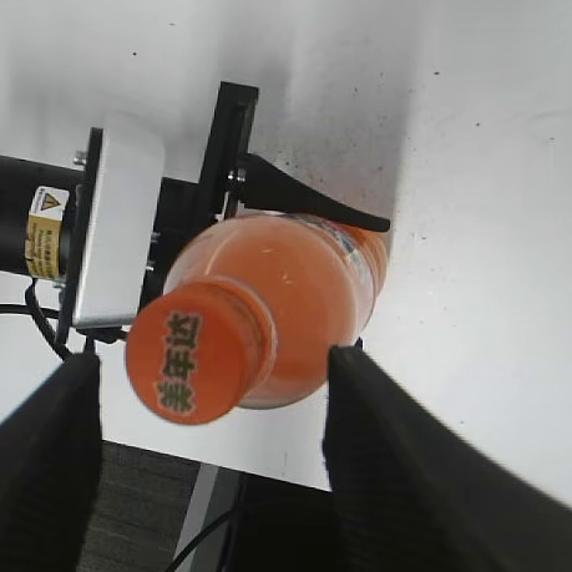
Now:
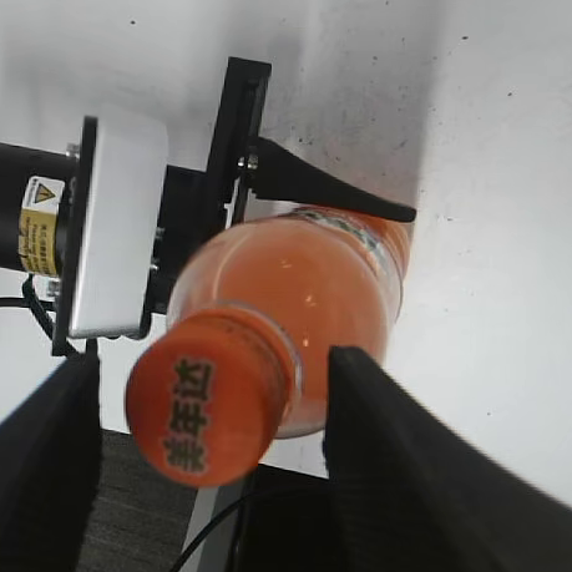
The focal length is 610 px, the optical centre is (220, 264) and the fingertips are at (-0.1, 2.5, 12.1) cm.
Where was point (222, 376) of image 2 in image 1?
[207, 327]
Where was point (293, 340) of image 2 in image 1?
[271, 309]
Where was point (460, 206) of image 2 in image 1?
[433, 226]
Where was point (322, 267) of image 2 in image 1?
[299, 254]
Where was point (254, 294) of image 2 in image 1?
[239, 270]
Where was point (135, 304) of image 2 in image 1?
[132, 296]
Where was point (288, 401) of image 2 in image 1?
[265, 359]
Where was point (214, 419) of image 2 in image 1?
[201, 364]
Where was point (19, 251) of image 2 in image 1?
[25, 254]
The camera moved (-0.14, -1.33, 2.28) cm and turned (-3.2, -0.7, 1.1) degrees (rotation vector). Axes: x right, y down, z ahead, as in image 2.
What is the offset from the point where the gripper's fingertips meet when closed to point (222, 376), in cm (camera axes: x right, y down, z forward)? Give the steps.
In image 1: (207, 327)
Lens distortion: small
Without the rotation = (207, 327) rotated by (3.2, 0.7, -1.1) degrees = (215, 293)
Shift in y = 293 - 376 = -83 px
Pixels from centre = 293 - 264 = 29 px
Depth = (focal length * move down - pixels from centre * move ahead) / shift = (610 * (-1.33) - 29 * 2.28) / (-83) = (-811.3 - 66.12) / (-83) = -877.42 / (-83) = 10.6 cm
Right of the camera = (x - centre x) * depth / focal length = (222 - 220) * 10.6 / 610 = 0.0 cm
Down from the camera = (y - centre y) * depth / focal length = (376 - 264) * 10.6 / 610 = 1.9 cm
From the fingertips = (right, down, depth) - fingertips = (0.0, 1.9, 10.6) - (-0.1, 2.5, 12.1) = (0.1, -0.6, -1.5) cm
Between the fingers? maybe
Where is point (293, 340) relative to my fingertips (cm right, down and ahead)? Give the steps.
In image 1: (271, 309)
Lens distortion: small
Without the rotation = (271, 309) rotated by (3.2, 0.7, -1.1) degrees = (279, 274)
Shift in y = 274 - 340 = -66 px
Pixels from centre = 274 - 264 = 10 px
Depth = (focal length * move down - pixels from centre * move ahead) / shift = (610 * (-1.33) - 10 * 2.28) / (-66) = (-811.3 - 22.8) / (-66) = -834.1 / (-66) = 12.6 cm
Right of the camera = (x - centre x) * depth / focal length = (293 - 220) * 12.6 / 610 = 1.5 cm
Down from the camera = (y - centre y) * depth / focal length = (340 - 264) * 12.6 / 610 = 1.6 cm
From the fingertips = (right, down, depth) - fingertips = (1.5, 1.6, 12.6) - (-0.1, 2.5, 12.1) = (1.6, -0.9, 0.5) cm
Between the fingers? maybe
